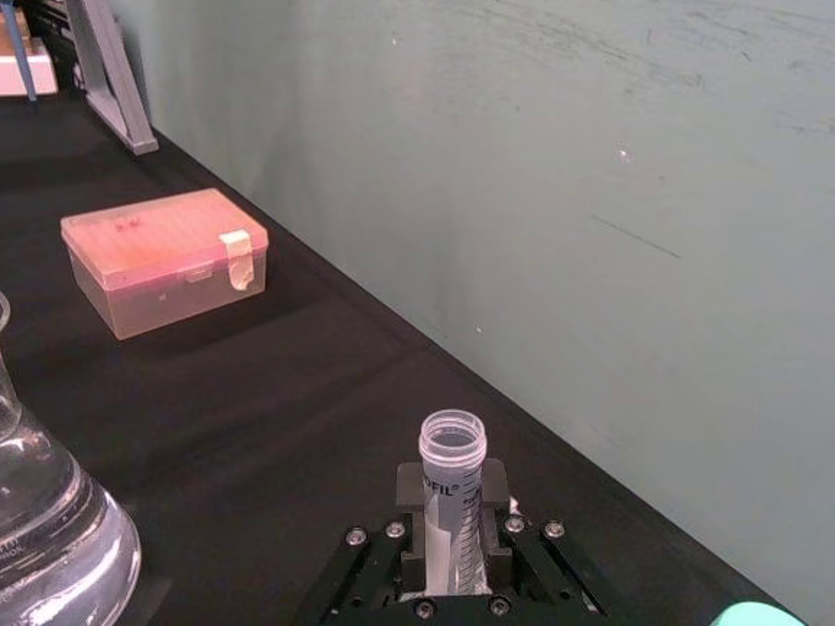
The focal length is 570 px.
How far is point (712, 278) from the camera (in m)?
0.615
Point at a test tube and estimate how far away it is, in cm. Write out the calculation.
Location: (453, 444)
Endpoints: (424, 502), (479, 502)
Span in pixels = 479 - 424 = 55 px
True span ≈ 1.4 cm
Depth = focal length × true span / span in pixels = 570 × 1.4 / 55 = 14.5 cm
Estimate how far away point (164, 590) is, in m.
0.256
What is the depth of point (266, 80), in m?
1.069
